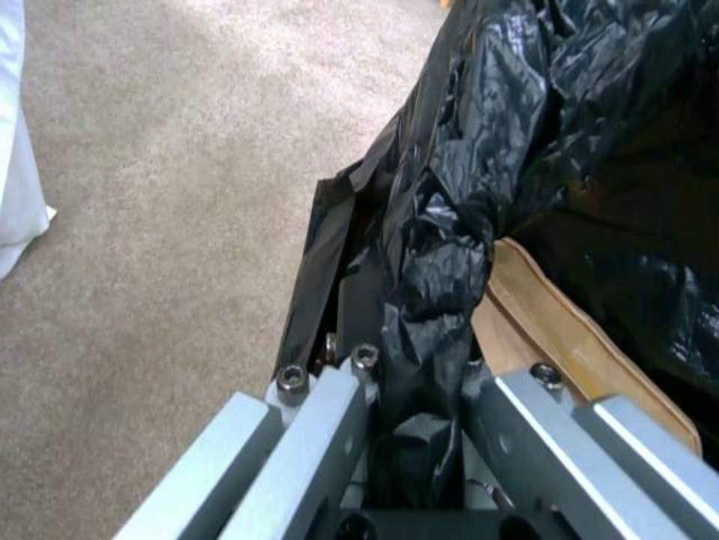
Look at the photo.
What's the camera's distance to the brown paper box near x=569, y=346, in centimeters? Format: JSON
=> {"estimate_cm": 19.1}
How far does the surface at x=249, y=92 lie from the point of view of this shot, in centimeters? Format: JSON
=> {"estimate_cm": 69.0}
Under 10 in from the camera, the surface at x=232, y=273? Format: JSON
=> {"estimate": false}
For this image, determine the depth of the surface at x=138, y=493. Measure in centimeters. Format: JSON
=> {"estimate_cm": 33.3}
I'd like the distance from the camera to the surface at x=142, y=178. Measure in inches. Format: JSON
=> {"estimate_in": 20.2}
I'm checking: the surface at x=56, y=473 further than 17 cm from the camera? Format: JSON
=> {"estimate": true}
